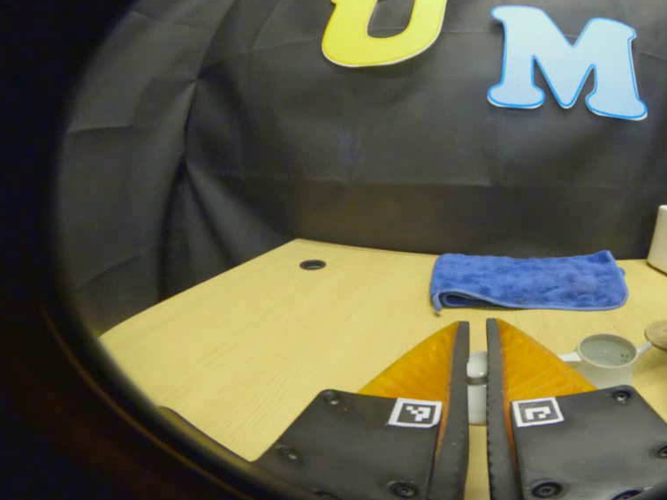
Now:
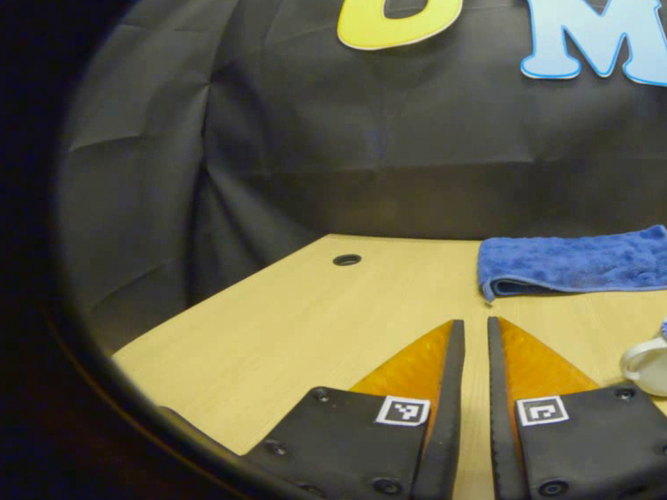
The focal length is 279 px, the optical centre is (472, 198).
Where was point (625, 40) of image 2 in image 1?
[593, 71]
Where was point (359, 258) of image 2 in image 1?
[323, 264]
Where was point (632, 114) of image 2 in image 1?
[591, 144]
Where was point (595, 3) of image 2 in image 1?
[569, 33]
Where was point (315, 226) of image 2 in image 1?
[285, 230]
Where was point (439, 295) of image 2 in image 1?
[395, 303]
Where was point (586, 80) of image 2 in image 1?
[548, 111]
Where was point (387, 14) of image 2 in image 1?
[370, 32]
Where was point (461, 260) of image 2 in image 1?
[417, 272]
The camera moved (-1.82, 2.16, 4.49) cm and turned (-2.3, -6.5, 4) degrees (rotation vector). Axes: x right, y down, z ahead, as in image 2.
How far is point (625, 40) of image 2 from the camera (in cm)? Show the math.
Same point in image 1: (593, 71)
Lens distortion: too large to triangulate
Depth ≈ 47.4 cm
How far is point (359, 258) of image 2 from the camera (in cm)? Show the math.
Same point in image 1: (323, 264)
Lens distortion: too large to triangulate
Depth ≈ 51.5 cm
